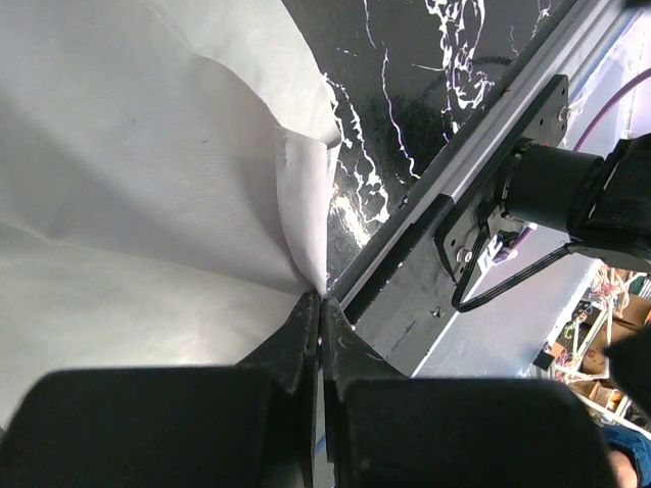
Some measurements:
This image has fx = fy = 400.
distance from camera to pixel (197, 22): 0.14m
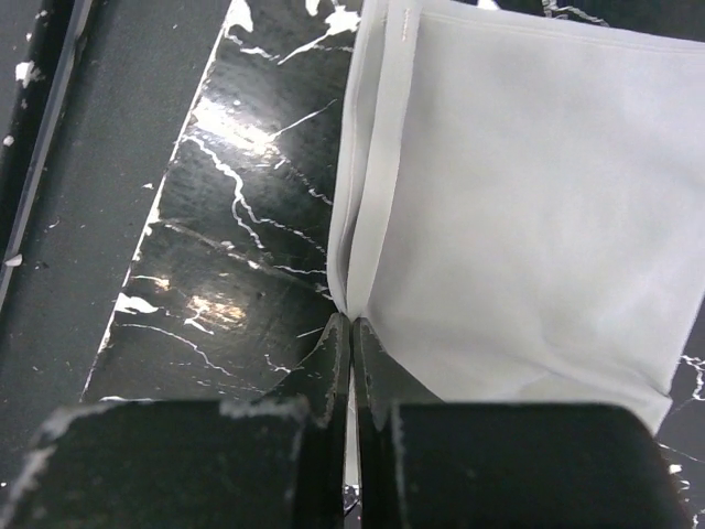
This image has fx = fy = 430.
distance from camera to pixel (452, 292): 0.16m
